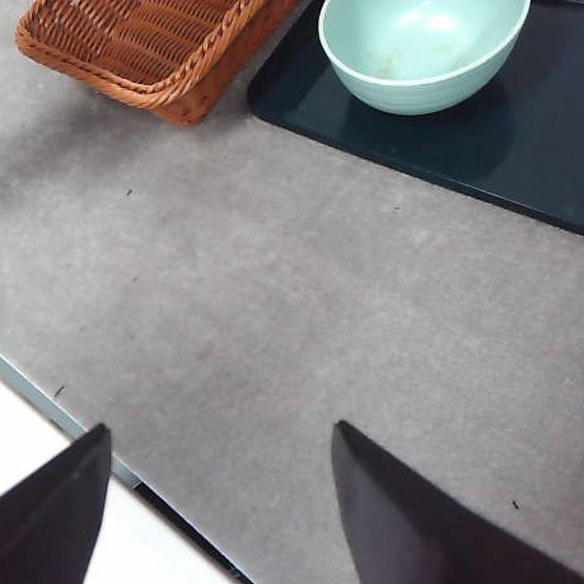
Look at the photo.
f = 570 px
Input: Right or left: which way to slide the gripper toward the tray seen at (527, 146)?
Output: Right
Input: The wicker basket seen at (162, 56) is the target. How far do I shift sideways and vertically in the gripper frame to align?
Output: Left: 0.047 meters; up: 0.090 meters
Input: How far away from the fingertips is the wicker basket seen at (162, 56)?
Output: About 0.427 meters
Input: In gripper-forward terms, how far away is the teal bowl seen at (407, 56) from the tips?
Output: About 0.330 meters
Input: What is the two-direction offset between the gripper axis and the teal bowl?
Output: Right: 0.131 meters; up: 0.087 meters
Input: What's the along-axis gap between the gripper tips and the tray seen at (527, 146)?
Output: About 0.250 meters
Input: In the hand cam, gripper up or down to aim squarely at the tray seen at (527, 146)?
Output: Up
